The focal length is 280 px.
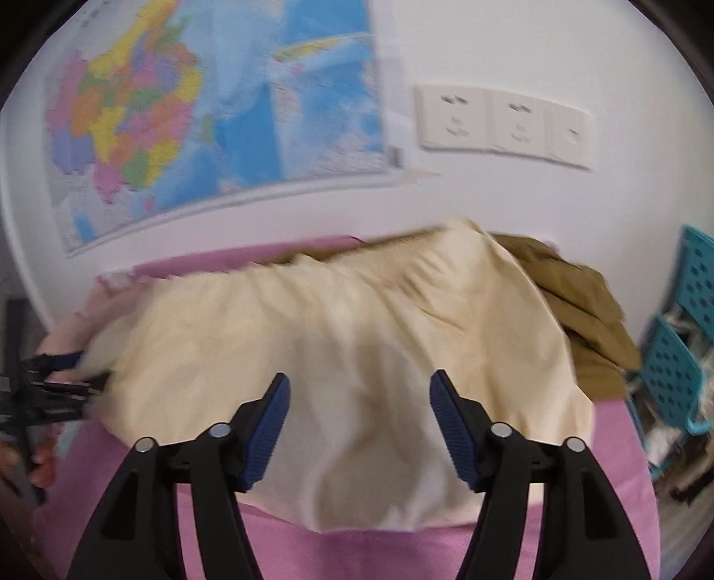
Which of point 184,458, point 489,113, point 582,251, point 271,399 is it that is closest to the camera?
point 184,458

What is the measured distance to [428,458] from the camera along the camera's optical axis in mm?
138

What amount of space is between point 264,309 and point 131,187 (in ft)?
1.277

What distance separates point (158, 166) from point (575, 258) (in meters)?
0.656

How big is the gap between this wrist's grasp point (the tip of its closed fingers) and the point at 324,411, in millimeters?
59

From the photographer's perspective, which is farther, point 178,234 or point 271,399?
point 178,234

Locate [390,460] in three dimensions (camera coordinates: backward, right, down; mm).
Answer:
(-144, 20, 91)

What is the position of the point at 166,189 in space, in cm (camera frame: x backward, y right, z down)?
(-33.4, -29.9, -17.9)

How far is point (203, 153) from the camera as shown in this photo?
0.302 metres

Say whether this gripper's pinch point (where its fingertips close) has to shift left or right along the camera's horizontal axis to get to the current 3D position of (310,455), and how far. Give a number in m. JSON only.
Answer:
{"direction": "left", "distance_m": 0.030}

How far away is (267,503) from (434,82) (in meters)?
0.411

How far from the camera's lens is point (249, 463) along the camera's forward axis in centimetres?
6.5

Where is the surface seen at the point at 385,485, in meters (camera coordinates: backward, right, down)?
(-0.133, 0.016, 0.102)

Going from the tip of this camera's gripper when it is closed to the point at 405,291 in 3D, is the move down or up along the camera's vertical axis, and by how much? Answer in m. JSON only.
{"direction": "up", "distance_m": 0.047}

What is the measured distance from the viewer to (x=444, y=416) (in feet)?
0.299

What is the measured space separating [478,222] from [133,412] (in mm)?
426

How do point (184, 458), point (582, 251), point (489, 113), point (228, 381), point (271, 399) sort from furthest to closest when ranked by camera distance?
point (582, 251) → point (489, 113) → point (228, 381) → point (271, 399) → point (184, 458)

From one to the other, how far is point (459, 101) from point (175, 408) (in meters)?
0.412

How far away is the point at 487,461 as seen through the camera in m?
0.062

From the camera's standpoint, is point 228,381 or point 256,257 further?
point 256,257

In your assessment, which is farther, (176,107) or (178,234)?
(178,234)

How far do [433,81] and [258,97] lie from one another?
21.1cm

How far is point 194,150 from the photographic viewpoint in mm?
299

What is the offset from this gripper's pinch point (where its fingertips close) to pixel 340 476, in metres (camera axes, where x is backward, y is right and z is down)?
(-0.012, -0.011, 0.065)

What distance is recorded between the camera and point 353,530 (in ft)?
0.378

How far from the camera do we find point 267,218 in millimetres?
350

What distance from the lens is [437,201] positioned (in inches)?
12.39
